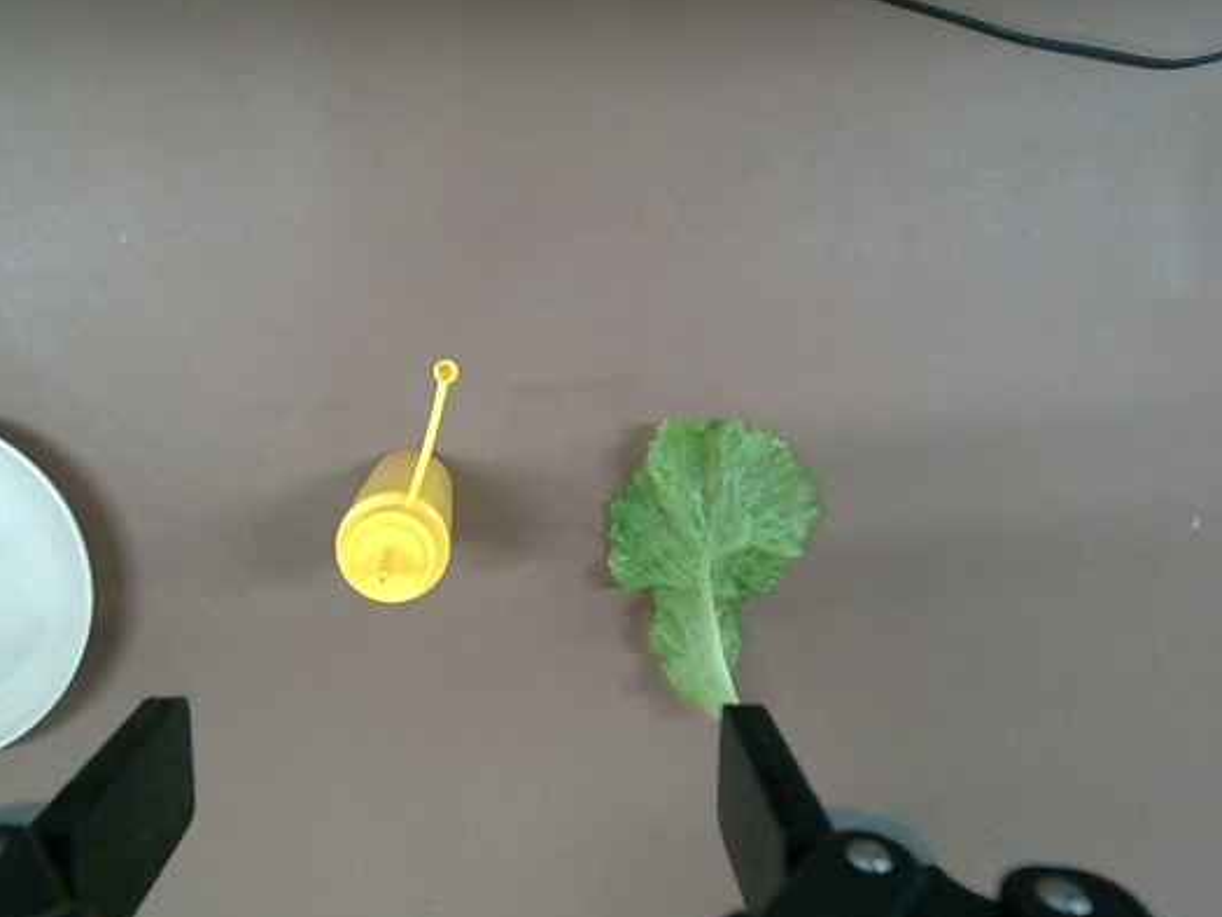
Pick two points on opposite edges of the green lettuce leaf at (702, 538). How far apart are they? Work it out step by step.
True size ≈ 13.6 cm
Opposite edges: (653, 647), (752, 429)
Apparent size = sqrt((752 - 653)^2 + (647 - 429)^2) = 239 px
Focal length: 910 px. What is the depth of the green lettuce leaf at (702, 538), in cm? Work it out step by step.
Depth = focal length * true size / apparent size = 910 * 13.6 / 239 = 51.8 cm
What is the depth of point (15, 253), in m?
0.494
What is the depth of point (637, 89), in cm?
50.4
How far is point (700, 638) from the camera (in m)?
0.501
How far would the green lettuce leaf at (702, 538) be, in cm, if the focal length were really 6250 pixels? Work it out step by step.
Depth = focal length * true size / apparent size = 6250 * 13.6 / 239 = 355.6 cm
